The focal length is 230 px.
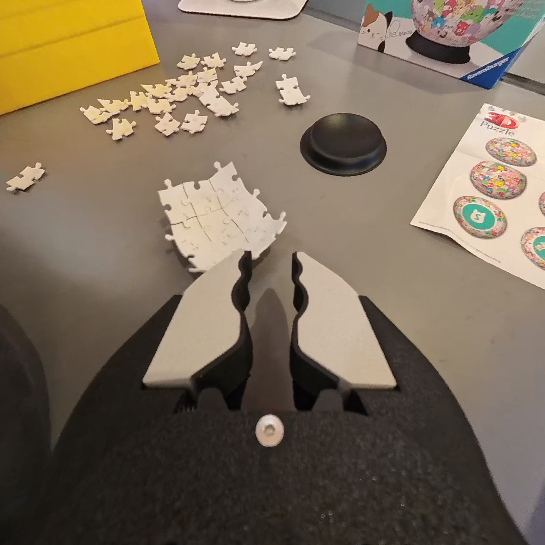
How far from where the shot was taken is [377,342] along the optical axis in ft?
0.242

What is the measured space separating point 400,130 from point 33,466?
0.419 metres

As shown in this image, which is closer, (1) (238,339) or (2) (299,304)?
(1) (238,339)

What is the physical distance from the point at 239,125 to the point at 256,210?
148mm

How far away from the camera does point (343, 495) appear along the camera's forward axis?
0.041 metres

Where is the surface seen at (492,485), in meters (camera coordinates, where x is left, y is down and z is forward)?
(-0.044, 0.043, 0.046)

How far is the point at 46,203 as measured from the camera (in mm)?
234

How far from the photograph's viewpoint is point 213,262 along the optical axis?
0.182 m

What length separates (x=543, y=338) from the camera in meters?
0.159

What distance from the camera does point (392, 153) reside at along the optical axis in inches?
9.53

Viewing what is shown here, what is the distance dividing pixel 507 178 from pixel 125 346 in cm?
32.3

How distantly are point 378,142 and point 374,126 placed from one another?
0.023m

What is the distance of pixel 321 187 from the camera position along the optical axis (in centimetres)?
22.7

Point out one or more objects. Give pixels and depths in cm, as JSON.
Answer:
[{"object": "printed instruction sheet", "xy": [459, 205], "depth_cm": 20.7}, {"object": "retail puzzle box", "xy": [442, 35], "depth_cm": 27.4}, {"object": "plain grey desk", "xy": [412, 266], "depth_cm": 18.7}, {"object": "black round stand", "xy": [343, 145], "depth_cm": 23.2}]

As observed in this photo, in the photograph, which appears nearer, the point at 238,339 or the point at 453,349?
the point at 238,339

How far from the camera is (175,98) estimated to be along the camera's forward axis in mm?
297

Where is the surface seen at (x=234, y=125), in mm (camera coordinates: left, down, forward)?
(46, -175, 273)

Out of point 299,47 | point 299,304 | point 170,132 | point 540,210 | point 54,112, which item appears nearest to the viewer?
point 299,304
